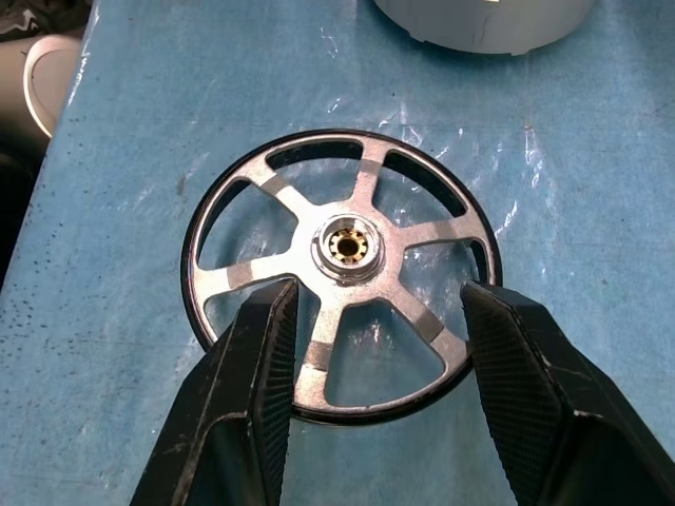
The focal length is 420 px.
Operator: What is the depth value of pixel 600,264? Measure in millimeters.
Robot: 132 millimeters
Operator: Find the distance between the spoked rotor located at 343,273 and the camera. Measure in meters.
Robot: 0.104 meters
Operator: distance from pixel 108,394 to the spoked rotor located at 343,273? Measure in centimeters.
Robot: 8.3 centimeters
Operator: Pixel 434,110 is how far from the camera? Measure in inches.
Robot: 5.9 inches
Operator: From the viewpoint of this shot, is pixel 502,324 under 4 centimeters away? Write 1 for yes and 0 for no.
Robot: 0
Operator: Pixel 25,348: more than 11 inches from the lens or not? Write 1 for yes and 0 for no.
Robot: 0
